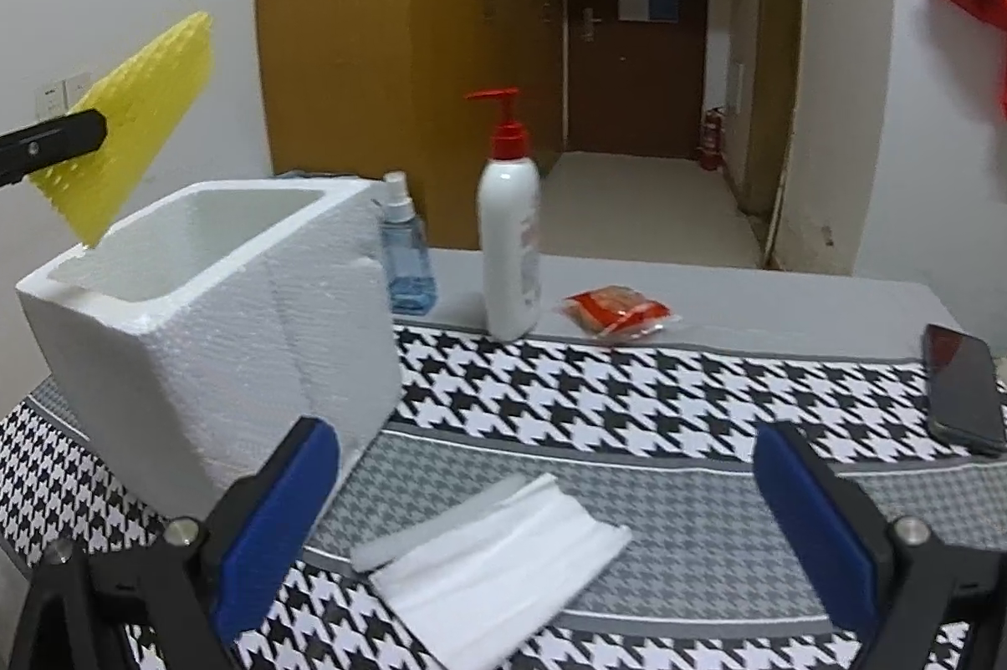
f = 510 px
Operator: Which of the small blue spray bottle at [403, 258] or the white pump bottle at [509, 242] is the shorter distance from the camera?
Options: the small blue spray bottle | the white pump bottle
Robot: the white pump bottle
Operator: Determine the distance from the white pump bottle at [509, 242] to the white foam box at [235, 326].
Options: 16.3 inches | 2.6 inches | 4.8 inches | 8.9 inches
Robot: 8.9 inches
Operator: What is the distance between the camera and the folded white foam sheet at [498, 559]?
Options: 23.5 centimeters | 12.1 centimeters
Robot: 23.5 centimeters
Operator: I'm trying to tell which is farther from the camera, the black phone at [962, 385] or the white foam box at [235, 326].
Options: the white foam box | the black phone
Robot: the black phone
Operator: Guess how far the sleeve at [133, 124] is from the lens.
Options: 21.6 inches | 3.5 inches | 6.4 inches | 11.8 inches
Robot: 6.4 inches
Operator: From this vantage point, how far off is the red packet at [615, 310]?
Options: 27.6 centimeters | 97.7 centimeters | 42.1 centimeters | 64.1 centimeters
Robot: 42.1 centimeters
